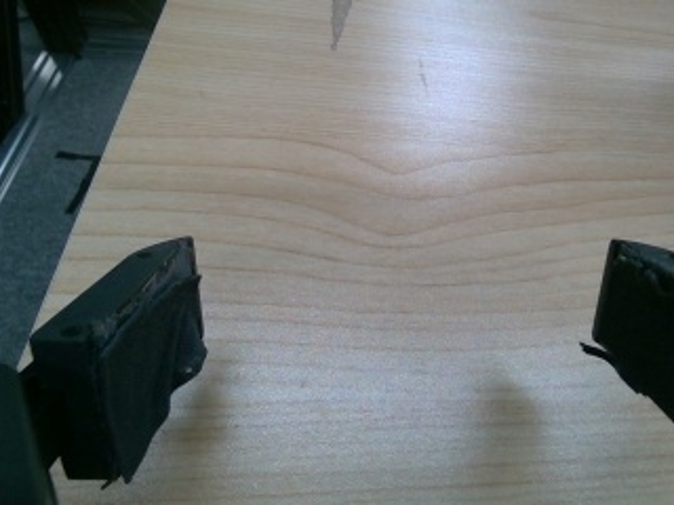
* **camera-to-surface at (230, 93) distance:** 0.159 m.
* **spatial distance the surface at (255, 51) to the surface at (268, 312):** 0.109 m.
* **the surface at (481, 152) to the surface at (426, 436) dist:** 0.095 m.
* **the surface at (268, 312) depth value:** 0.114 m.
* **depth order the surface at (255, 51) vs the surface at (426, 436) - farther:** The surface at (255, 51).
* **3D distance between the surface at (409, 348) and the surface at (304, 394):** 0.028 m.
* **larger camera distance the surface at (481, 152) or the surface at (304, 394):** The surface at (481, 152).
